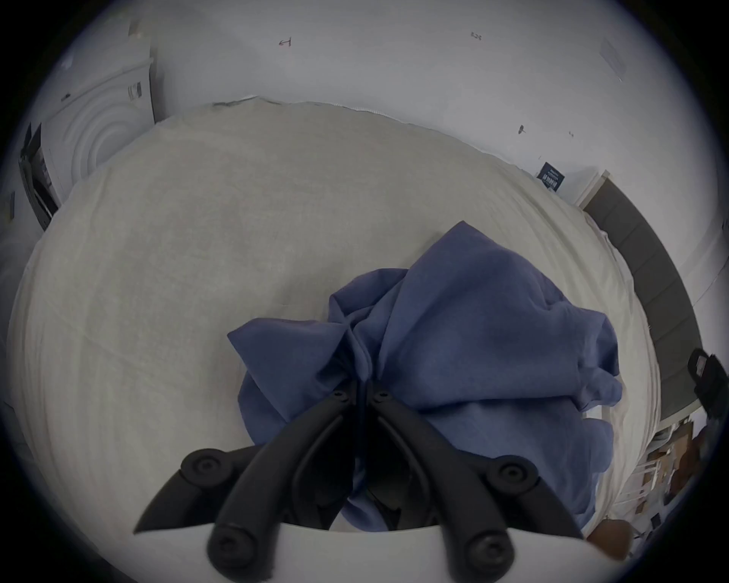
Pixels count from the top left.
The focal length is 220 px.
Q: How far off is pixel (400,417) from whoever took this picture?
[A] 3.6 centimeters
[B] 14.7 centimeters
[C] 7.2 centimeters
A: [C] 7.2 centimeters
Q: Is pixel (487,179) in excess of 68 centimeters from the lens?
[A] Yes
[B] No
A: [B] No
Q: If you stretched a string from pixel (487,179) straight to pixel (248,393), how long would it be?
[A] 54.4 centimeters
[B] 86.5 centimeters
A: [A] 54.4 centimeters
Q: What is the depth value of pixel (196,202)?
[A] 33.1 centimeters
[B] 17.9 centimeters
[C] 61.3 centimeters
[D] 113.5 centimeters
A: [B] 17.9 centimeters
